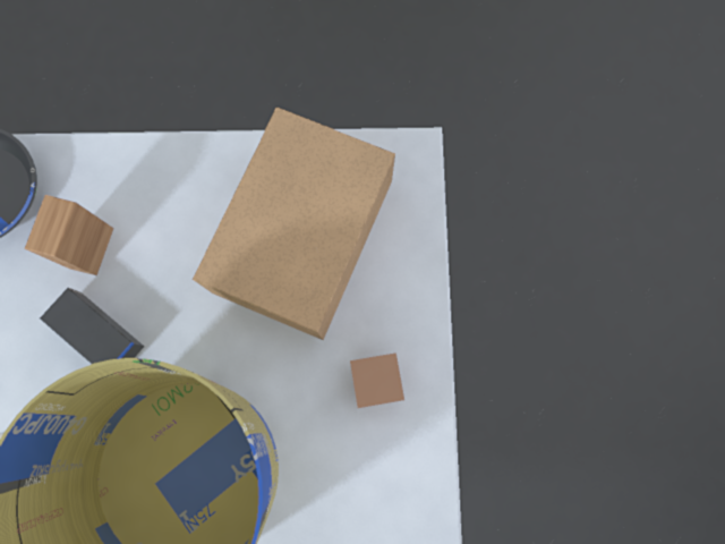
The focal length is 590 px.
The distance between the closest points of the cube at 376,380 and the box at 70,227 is 202 millimetres.
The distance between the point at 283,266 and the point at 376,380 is 98 millimetres.
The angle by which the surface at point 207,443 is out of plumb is 90 degrees.
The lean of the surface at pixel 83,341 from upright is 90 degrees.
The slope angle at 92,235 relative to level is 90 degrees.
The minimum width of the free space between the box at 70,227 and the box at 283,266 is 88 millimetres.
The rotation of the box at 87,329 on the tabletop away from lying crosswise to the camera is 38 degrees.
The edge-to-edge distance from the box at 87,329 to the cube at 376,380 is 151 millimetres.
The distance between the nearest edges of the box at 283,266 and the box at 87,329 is 61 millimetres.
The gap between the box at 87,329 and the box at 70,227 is 14 millimetres.
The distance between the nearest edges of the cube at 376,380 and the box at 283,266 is 26 millimetres.
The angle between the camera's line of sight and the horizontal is 78 degrees.
